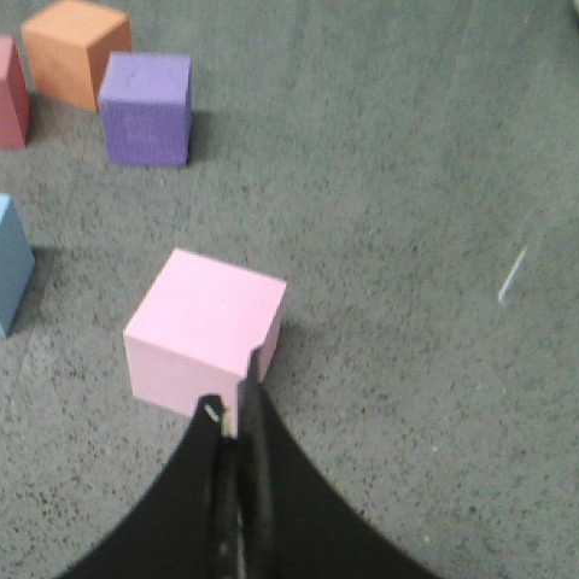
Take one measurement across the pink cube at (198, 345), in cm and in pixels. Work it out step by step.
Real span ≈ 8.0 cm
Edges: (178, 412), (223, 263)
Span in the image = √((223 − 178)² + (412 − 263)²) = 156 px
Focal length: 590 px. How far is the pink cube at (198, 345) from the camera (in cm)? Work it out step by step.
Depth = focal length × real span / span in the image = 590 × 8.0 / 156 = 30.3 cm
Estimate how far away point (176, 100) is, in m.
0.402
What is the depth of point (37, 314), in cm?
35.4
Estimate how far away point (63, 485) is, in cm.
28.6
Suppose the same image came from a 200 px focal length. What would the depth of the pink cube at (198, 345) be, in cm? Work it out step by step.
Depth = focal length × real span / span in the image = 200 × 8.0 / 156 = 10.3 cm
